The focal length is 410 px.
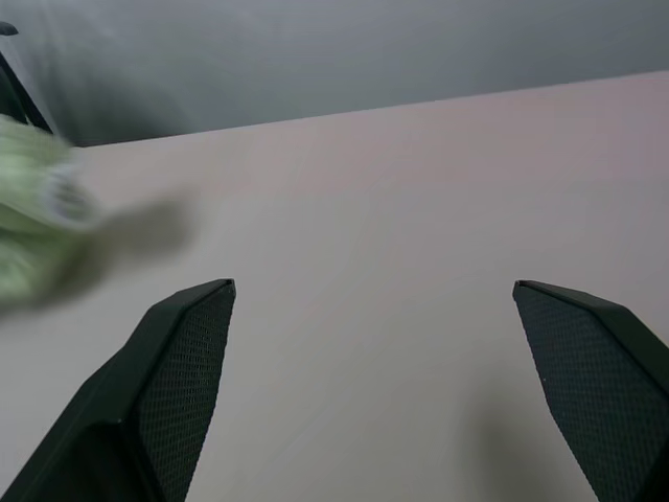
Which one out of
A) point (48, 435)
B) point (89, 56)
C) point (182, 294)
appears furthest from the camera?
point (89, 56)

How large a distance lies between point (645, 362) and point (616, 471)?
0.063 feet

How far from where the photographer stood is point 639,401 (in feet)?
0.202

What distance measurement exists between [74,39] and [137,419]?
41.64 inches

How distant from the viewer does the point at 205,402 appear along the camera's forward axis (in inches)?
3.22

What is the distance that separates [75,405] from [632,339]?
8.6 centimetres

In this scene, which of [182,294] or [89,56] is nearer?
[182,294]

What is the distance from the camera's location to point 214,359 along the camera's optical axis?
8.9 centimetres

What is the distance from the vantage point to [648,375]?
6.0cm

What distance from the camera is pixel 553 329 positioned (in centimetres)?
8.5

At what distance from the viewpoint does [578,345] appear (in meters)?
0.077

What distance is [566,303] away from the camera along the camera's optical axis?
0.080 metres

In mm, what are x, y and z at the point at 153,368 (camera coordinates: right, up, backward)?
(-26, -18, -61)

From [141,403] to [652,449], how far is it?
7.4 centimetres

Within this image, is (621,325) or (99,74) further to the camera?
(99,74)

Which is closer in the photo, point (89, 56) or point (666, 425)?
point (666, 425)

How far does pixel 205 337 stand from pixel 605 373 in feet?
0.241

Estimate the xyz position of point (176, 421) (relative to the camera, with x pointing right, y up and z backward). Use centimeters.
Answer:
(-2.5, -2.8, -6.7)

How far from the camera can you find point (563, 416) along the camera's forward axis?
0.081m

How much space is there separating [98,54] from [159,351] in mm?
1013

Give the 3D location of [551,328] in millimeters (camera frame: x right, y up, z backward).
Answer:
(47, -16, -86)

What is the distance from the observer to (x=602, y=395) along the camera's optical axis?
0.230ft

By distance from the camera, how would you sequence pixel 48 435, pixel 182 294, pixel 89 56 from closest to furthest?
pixel 48 435
pixel 182 294
pixel 89 56
